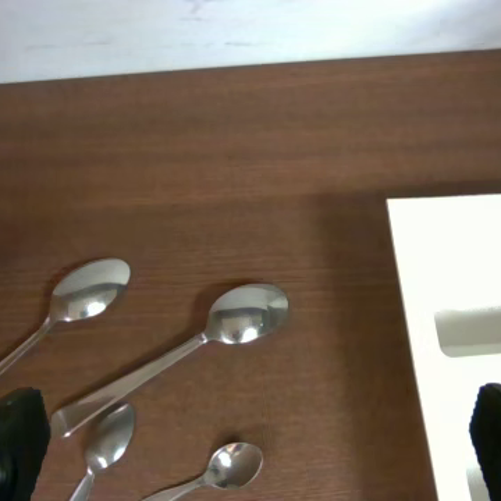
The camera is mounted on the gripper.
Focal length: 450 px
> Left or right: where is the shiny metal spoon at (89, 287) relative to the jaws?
left
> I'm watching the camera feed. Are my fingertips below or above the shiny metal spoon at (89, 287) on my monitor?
below
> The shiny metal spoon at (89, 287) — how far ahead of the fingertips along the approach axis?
approx. 22.5 centimetres
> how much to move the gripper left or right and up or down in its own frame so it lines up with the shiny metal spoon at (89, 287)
left 13.2 centimetres, down 10.3 centimetres
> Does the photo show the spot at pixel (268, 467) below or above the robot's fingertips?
below
